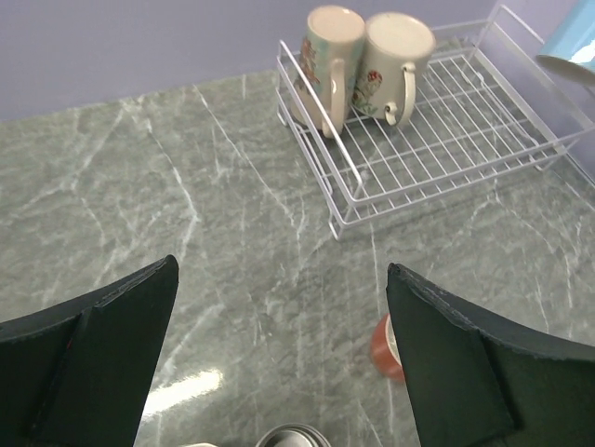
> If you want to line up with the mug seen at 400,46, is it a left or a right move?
right
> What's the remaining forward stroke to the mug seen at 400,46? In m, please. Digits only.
0.415
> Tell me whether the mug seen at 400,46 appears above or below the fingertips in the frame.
above
